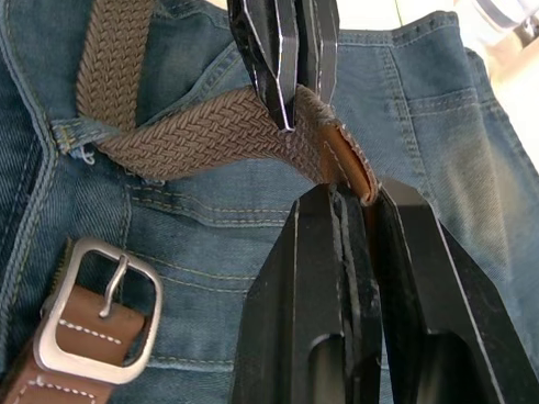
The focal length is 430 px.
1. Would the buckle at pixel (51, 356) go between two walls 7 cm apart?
Yep
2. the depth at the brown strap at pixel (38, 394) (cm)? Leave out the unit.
11.7
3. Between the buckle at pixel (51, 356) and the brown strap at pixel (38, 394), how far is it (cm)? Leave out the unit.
1.1
